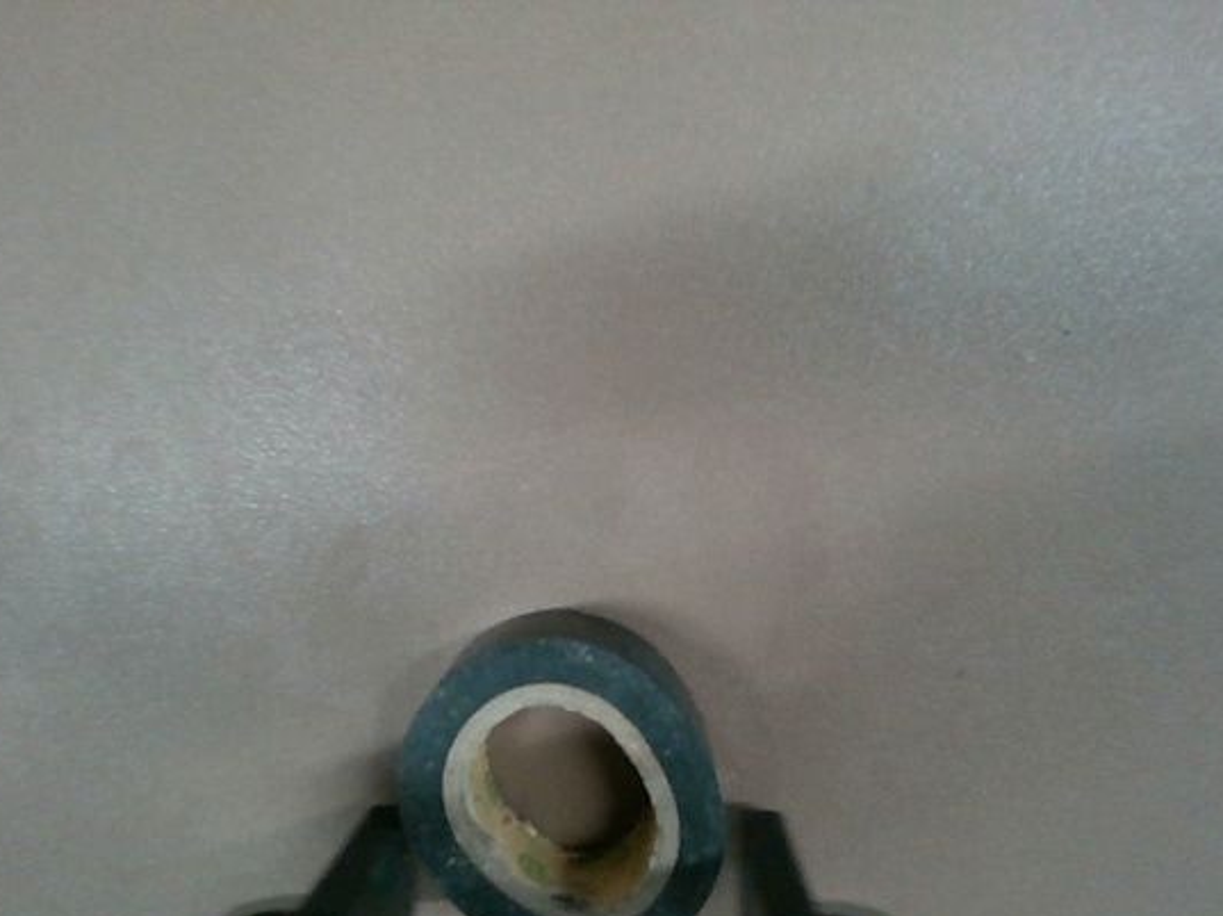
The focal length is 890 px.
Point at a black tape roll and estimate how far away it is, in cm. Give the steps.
Location: (600, 905)
Edges: (450, 672), (693, 915)
Apparent size = √((693 - 450)² + (915 - 672)²) = 344 px
Physical size ≈ 5.2 cm
Distance = focal length × physical size / apparent size = 890 × 5.2 / 344 = 13.5 cm
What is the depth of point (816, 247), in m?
0.133
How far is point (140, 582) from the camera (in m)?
0.142
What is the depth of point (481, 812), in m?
0.138
